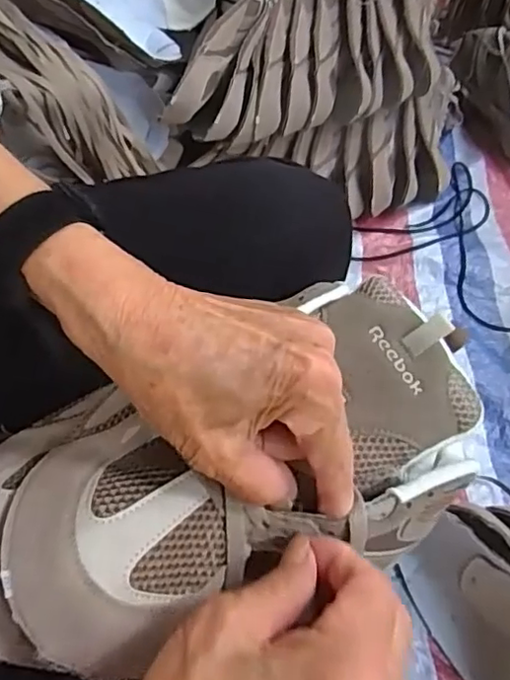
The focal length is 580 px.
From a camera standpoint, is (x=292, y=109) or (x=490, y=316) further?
(x=490, y=316)

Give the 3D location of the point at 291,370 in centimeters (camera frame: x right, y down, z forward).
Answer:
(1.4, 1.0, 23.2)

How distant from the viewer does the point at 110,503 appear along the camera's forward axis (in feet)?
0.856

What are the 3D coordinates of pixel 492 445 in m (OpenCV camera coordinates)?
(0.310, 0.128, 0.807)

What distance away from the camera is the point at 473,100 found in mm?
992

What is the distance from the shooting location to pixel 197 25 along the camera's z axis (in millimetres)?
785

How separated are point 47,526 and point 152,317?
96 millimetres

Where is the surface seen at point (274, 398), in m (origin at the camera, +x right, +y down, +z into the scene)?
(0.007, 0.020, 0.234)

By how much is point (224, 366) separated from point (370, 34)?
0.686 meters

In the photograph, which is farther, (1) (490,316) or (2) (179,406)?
(1) (490,316)

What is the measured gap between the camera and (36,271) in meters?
0.227

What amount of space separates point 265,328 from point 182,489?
0.280 ft

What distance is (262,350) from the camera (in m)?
0.233

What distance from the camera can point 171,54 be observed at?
68.5 cm

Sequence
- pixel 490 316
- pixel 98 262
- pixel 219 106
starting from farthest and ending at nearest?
1. pixel 490 316
2. pixel 219 106
3. pixel 98 262

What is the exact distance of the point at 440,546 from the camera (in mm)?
710

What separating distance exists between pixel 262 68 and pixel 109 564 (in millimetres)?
614

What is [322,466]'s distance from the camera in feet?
0.855

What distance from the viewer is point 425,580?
28.71 inches

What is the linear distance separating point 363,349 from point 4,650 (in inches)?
8.15

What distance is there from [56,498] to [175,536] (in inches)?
2.08

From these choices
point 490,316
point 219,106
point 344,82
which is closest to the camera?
point 219,106
